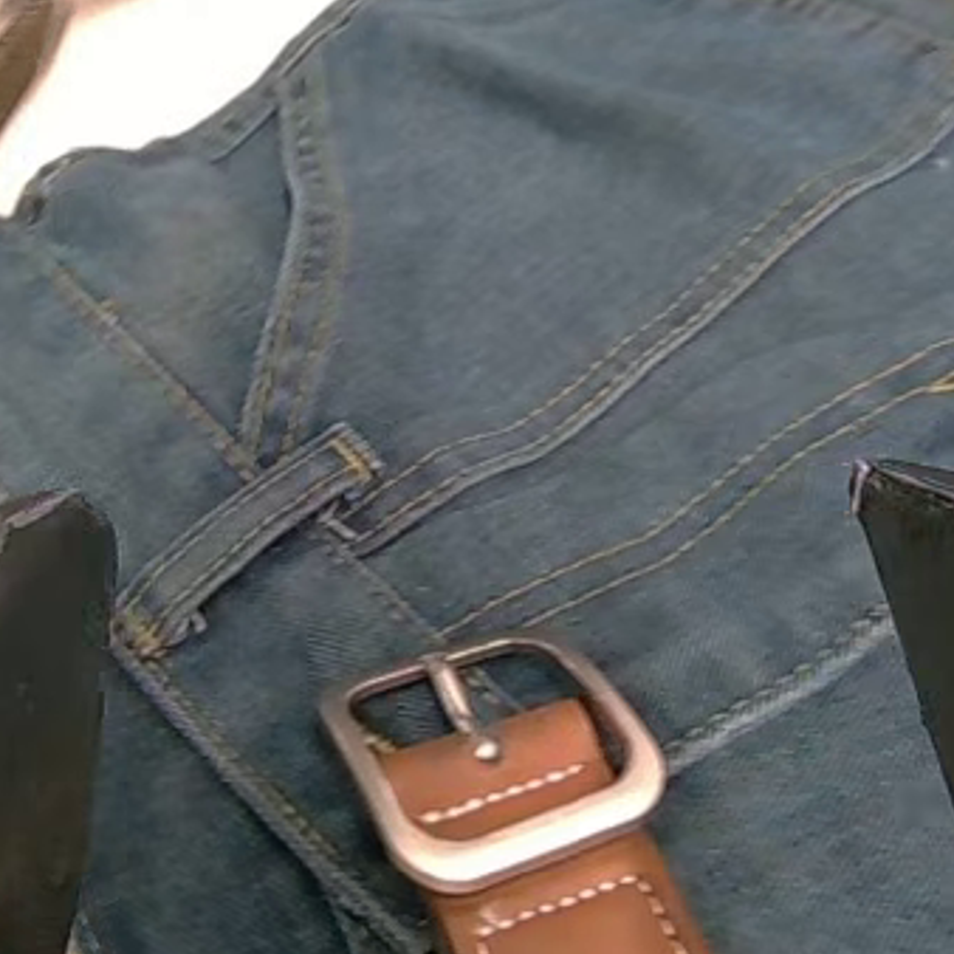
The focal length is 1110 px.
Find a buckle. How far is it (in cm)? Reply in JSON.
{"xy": [450, 867], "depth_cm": 14.4}
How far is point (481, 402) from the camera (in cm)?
22.3
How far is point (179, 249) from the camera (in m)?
0.26
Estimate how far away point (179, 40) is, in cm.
33.6
